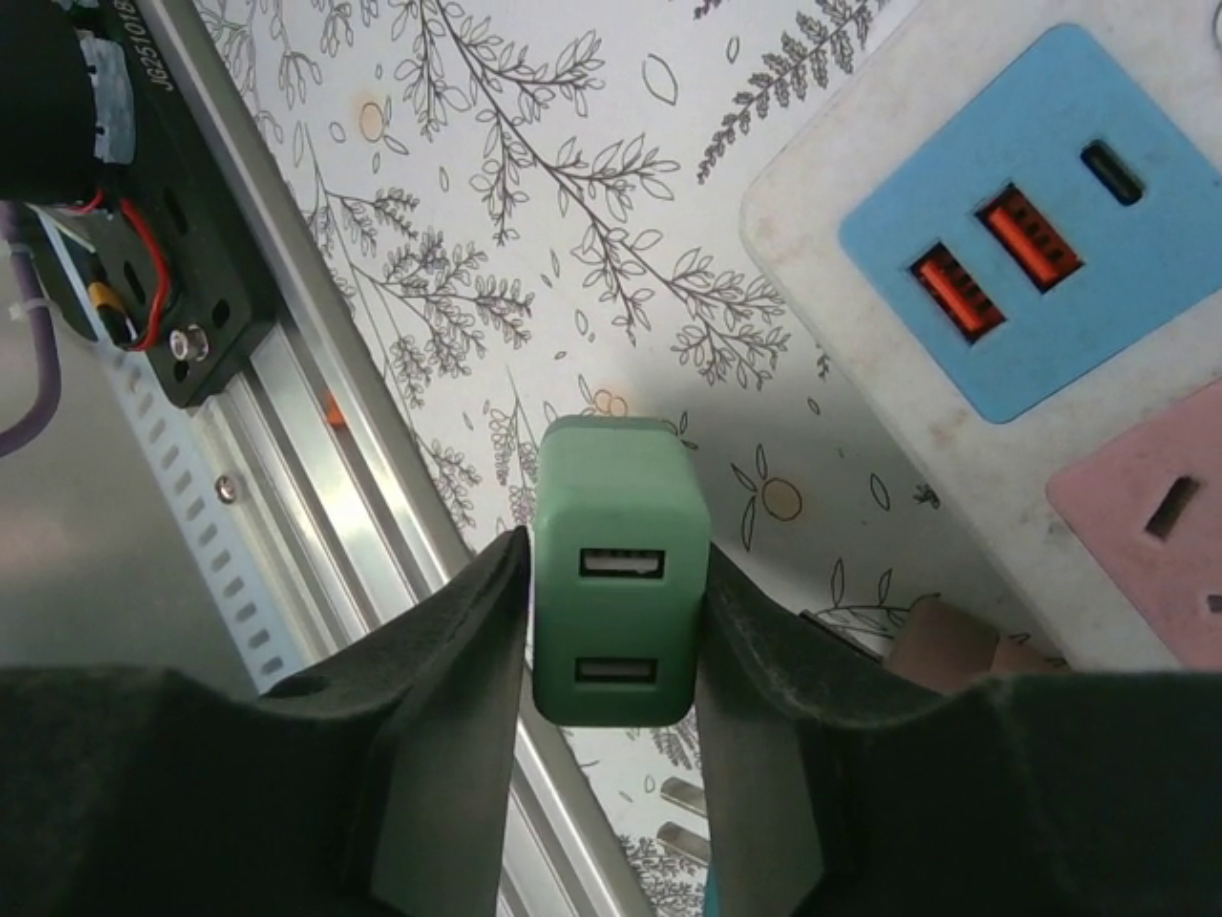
Determine the physical width of the teal plug. Use mm. Digits only.
Answer:
25
Whats the length of the teal plug
Use mm. Digits only.
Answer:
53
